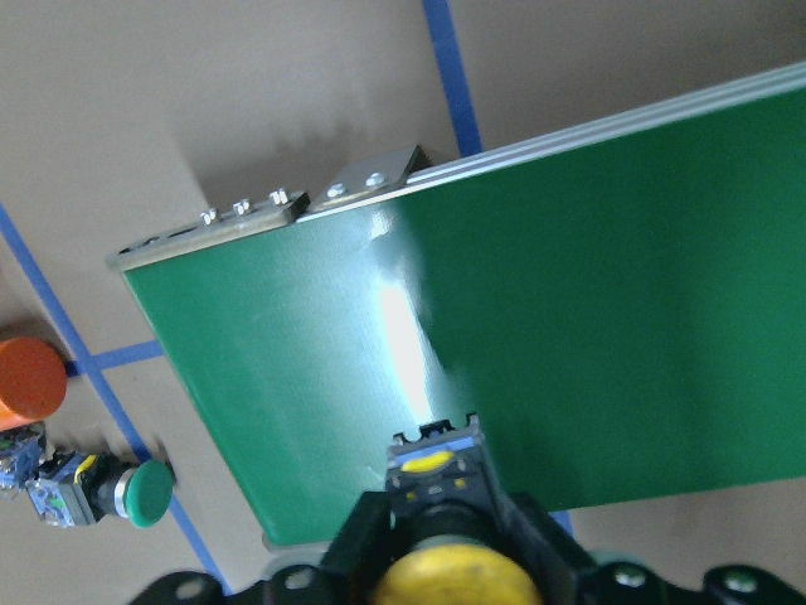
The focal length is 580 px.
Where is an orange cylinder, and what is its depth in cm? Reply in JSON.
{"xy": [32, 368], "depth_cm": 31.6}
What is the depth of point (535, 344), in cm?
21.4
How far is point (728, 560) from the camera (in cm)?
34.4
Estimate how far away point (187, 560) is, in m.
0.403
